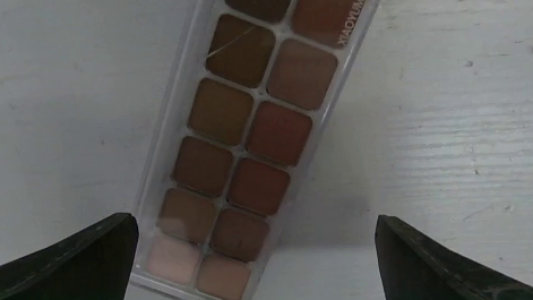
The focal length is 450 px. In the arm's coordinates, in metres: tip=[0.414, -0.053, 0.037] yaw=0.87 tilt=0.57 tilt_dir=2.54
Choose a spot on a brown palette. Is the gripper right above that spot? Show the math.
Brown palette: at (256, 126)
Spot straight below the gripper: (258, 208)
Offset right in the picture ≈ 0.000 m
Offset up in the picture ≈ 0.030 m
Picture right, in the arm's axes = (cos(yaw), sin(yaw)) = (cos(0.87), sin(0.87)) = (0.645, 0.764)
Picture up, in the arm's axes = (-sin(yaw), cos(yaw)) = (-0.764, 0.645)
Move = offset right × picture right + offset up × picture up = 0.000 × (0.645, 0.764) + 0.030 × (-0.764, 0.645) = (-0.023, 0.019) m
Goal = tip + move = (0.414, -0.053) + (-0.023, 0.019) = (0.391, -0.034) m
Length of the move = √((-0.023)² + 0.019²) = 0.030 m
Lined up (within 0.02 m)? 0.030 ≥ 0.02, so no
